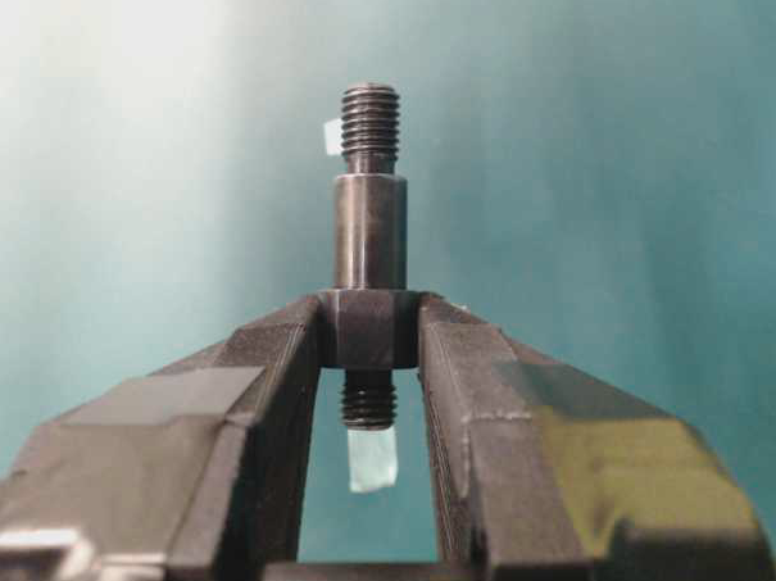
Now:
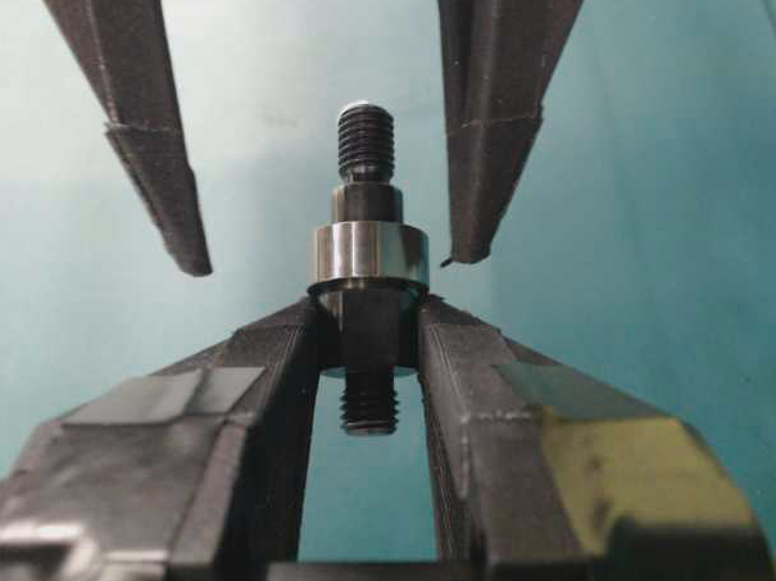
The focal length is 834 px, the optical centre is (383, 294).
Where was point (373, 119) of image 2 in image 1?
moved
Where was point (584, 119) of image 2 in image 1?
out of view
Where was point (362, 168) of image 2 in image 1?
moved
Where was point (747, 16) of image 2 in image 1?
out of view
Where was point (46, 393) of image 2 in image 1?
[25, 160]
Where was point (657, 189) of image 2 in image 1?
out of view
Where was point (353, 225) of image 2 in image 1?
moved
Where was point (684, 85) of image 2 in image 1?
out of view
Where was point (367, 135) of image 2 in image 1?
moved
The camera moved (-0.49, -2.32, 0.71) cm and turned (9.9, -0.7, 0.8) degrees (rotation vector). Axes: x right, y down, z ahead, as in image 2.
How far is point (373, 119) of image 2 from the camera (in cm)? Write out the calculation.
Match in image 1: it moved, so can't triangulate
Depth by eye ≈ 16.0 cm
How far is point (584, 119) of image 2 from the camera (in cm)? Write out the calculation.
Match in image 1: out of view, so can't triangulate
Depth by eye ≈ 27.8 cm
